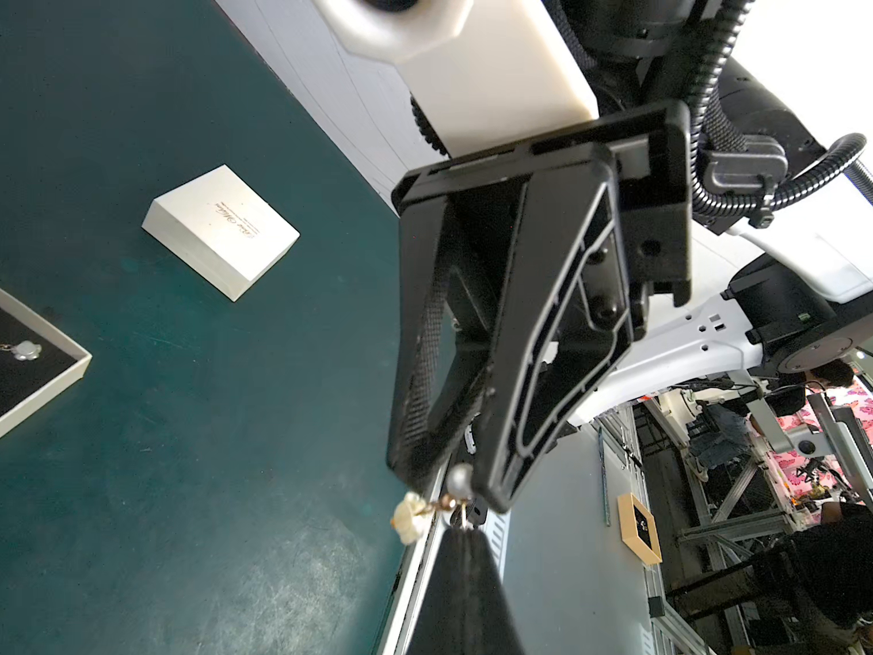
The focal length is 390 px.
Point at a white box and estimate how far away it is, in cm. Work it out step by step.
Position in the image: (225, 228)
Edges: (186, 263), (253, 190)
Apparent size = √((253 − 186)² + (263 − 190)²) = 99 px
Real size ≈ 9.5 cm
Depth = focal length × real size / apparent size = 390 × 9.5 / 99 = 37.4 cm
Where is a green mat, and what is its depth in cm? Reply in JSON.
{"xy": [186, 478], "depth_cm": 27.3}
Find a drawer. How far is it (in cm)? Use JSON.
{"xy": [25, 412], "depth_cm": 22.0}
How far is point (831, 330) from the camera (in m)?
0.33
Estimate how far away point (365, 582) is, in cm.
33.3
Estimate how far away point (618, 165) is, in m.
0.11
